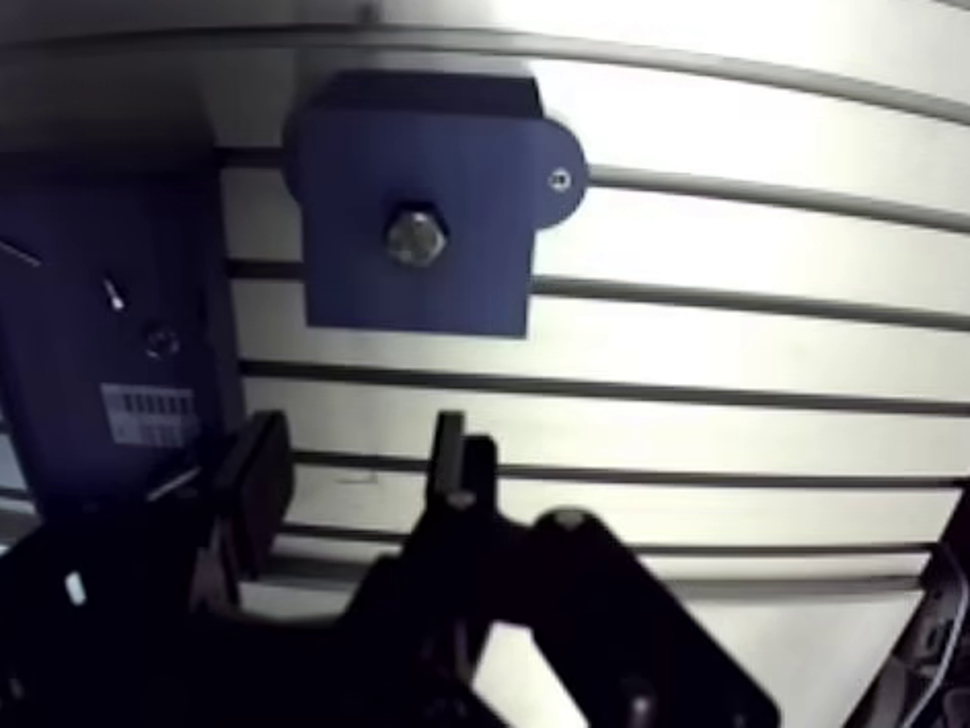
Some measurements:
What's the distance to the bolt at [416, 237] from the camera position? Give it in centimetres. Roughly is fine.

About 24 cm.

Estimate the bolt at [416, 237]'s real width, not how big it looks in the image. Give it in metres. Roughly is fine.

Something like 0.02 m.

